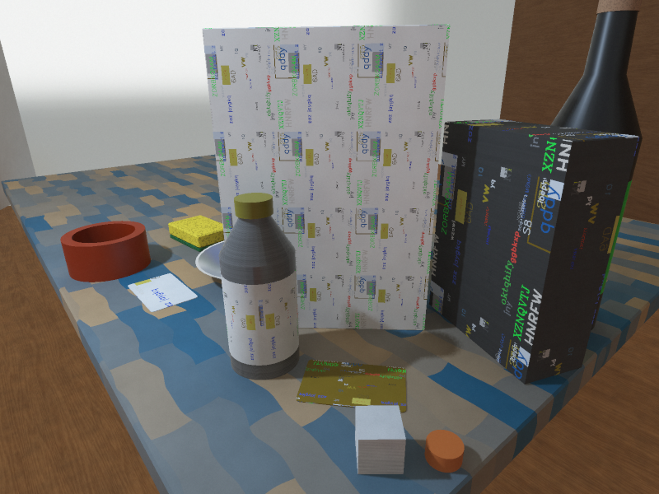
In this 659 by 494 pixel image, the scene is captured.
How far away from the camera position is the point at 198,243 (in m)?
0.624

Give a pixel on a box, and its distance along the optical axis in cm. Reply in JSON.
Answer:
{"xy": [526, 237], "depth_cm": 32.9}

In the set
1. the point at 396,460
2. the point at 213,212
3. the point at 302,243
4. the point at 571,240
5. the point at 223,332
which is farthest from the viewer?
the point at 213,212

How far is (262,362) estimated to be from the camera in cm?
35.6

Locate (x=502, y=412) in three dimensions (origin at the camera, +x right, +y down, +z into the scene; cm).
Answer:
(13.1, 12.5, 32.5)

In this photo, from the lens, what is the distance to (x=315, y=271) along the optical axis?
41.2 cm

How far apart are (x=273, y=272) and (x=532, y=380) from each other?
0.231 meters

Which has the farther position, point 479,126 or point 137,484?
point 137,484

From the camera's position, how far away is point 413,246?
15.65 inches

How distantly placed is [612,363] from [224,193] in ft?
6.175

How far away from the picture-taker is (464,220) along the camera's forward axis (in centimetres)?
39.9

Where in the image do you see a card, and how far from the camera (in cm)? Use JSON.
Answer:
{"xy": [161, 292], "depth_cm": 51.0}

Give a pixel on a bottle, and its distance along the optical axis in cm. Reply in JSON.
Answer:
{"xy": [259, 291], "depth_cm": 33.2}

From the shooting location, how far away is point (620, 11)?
13.39 inches

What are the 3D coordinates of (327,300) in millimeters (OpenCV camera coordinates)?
(-2, 52, 423)

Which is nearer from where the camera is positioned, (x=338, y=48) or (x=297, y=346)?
(x=338, y=48)

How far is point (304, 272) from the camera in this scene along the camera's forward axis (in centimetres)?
41.3

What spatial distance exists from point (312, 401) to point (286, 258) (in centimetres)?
11.4

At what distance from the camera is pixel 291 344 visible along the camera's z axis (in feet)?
1.199

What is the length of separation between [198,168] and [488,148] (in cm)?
100.3

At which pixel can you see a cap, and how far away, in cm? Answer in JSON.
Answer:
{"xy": [444, 450], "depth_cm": 27.8}
